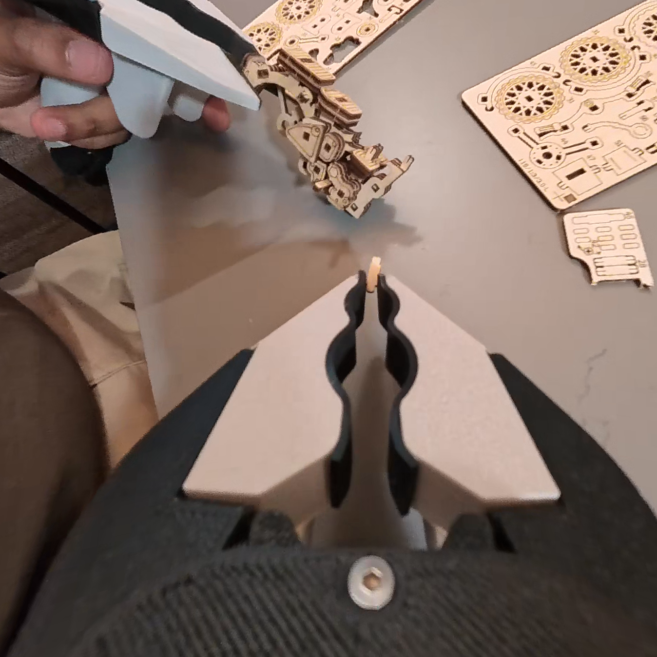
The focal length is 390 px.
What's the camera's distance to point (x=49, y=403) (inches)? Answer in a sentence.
Point (x=49, y=403) sits 9.8 inches from the camera.

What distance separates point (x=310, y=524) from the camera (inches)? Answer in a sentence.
Seen from the camera, point (x=310, y=524) lies at a depth of 6.1 inches.

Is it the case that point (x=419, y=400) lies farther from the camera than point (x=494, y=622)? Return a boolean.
True

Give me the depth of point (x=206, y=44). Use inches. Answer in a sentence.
Point (x=206, y=44) is at a depth of 6.8 inches.

